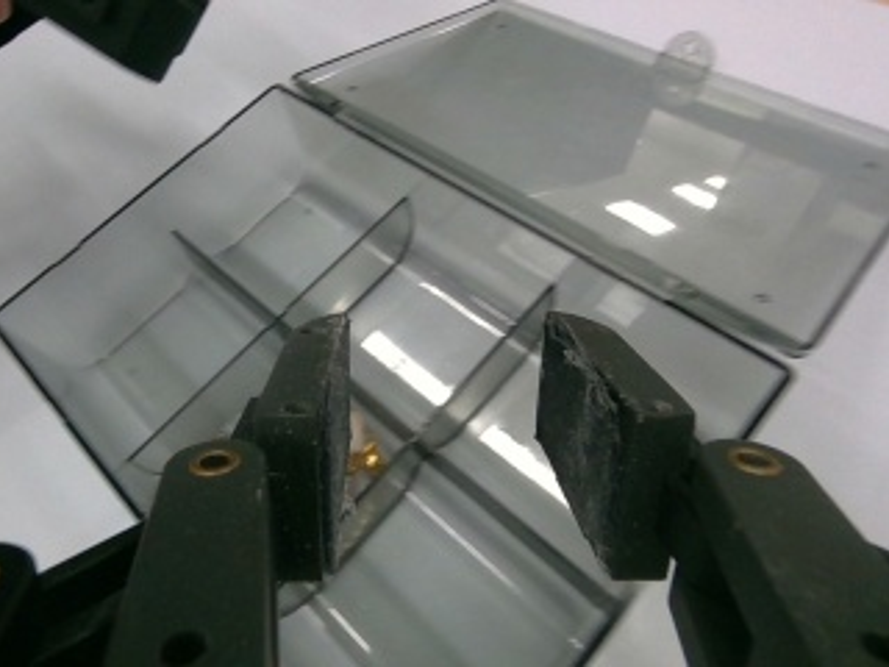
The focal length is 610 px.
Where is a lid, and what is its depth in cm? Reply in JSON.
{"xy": [729, 193], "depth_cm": 20.7}
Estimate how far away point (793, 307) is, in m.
0.182
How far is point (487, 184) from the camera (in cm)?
22.9
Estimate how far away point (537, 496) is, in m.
0.167
